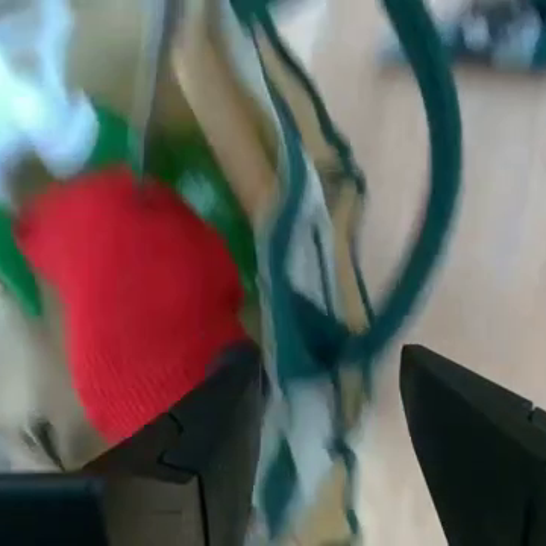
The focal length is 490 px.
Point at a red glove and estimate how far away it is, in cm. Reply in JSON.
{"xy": [117, 243], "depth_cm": 14.1}
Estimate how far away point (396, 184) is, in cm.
25.2
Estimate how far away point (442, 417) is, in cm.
8.4
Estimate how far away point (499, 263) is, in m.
0.238
